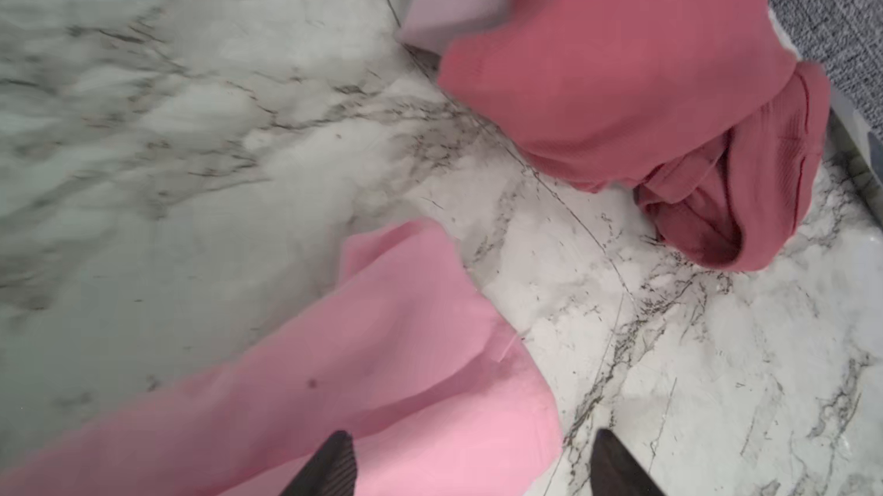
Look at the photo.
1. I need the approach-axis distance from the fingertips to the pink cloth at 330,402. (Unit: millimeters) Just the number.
43
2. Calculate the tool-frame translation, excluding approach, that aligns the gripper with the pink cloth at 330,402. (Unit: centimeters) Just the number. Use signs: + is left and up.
+5.0, -3.2
